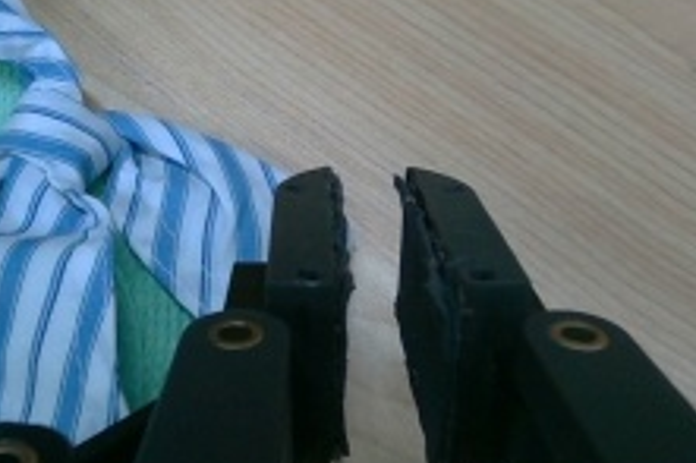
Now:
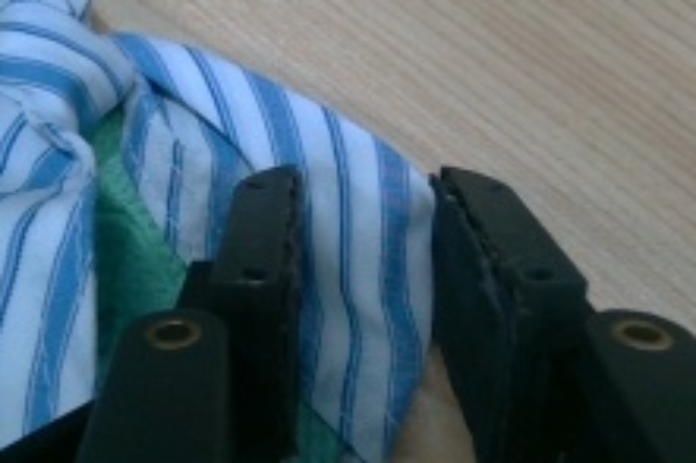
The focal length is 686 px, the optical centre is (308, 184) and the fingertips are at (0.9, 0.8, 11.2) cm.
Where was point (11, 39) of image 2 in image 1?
[30, 119]
